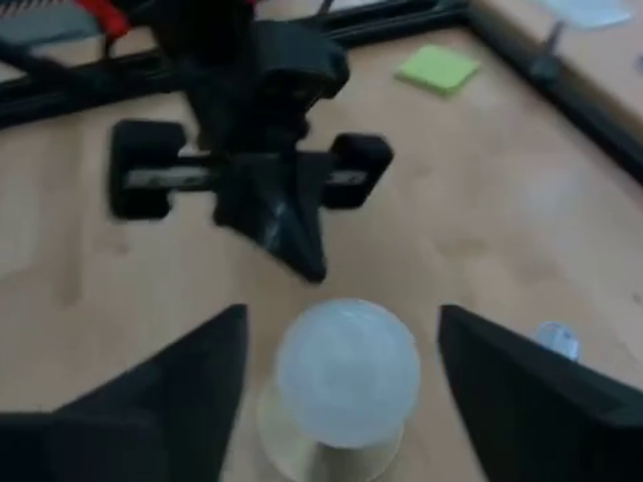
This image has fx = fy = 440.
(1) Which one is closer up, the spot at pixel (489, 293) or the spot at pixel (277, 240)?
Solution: the spot at pixel (277, 240)
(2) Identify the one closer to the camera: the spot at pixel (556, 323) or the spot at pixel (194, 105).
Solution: the spot at pixel (194, 105)
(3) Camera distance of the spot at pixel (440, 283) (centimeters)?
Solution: 36.0 centimeters
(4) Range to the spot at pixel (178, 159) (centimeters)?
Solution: 24.8 centimeters
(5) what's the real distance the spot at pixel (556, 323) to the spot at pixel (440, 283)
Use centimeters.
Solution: 8.9 centimeters
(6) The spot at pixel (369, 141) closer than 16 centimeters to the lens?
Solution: no
